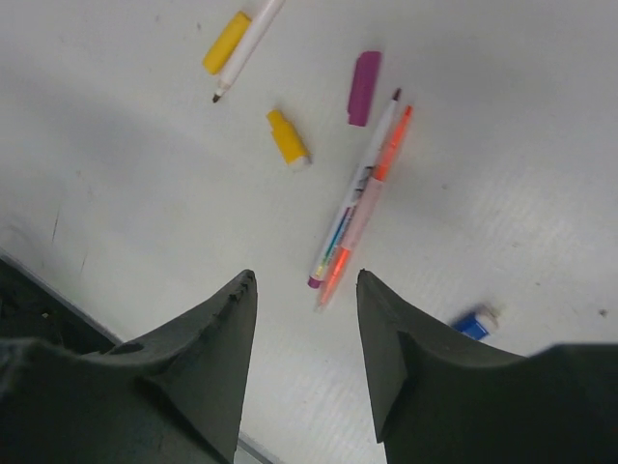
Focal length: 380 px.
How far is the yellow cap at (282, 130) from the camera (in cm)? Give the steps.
True span: about 3.9 cm
Opposite edges: (272, 111), (301, 166)
Apparent span = sqrt((301 - 272)^2 + (166 - 111)^2) = 62 px
Depth = focal length * true span / apparent span = 380 * 3.9 / 62 = 23.9 cm
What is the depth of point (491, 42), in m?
0.198
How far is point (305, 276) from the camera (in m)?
0.263
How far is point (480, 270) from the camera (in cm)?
22.3
